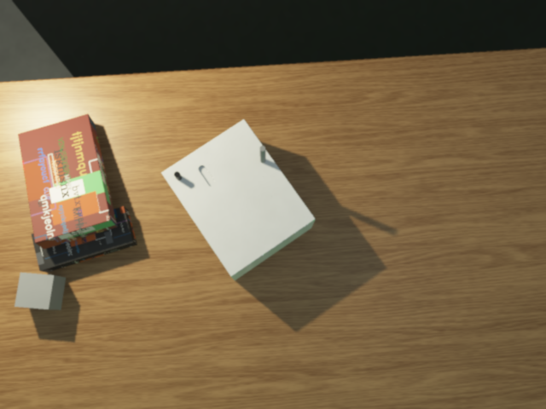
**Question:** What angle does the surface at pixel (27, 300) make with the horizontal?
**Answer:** 0 deg

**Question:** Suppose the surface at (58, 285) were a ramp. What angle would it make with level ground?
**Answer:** 90 deg

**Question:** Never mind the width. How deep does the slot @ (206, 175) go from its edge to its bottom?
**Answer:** 0.3cm

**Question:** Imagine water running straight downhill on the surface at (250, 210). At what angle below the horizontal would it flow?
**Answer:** 0 deg

